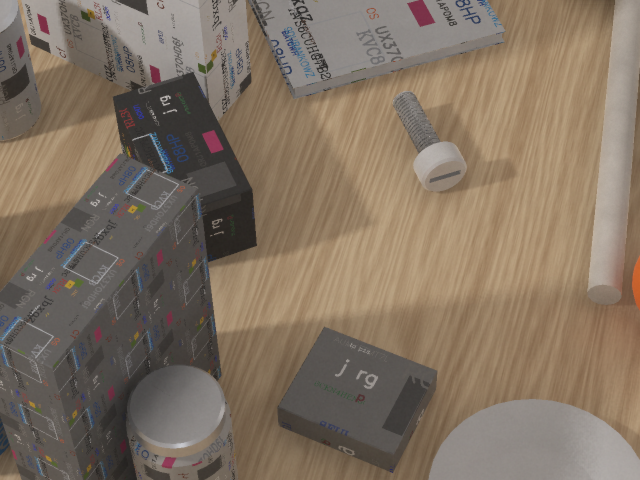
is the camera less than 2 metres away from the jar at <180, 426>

Yes

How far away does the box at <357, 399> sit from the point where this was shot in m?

1.115

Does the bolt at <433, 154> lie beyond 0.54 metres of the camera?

Yes

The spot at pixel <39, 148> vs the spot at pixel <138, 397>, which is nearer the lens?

spot at pixel <138, 397>

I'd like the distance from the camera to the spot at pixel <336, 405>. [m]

1.112

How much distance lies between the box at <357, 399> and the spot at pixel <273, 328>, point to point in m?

0.102

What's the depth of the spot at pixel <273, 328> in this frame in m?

1.184

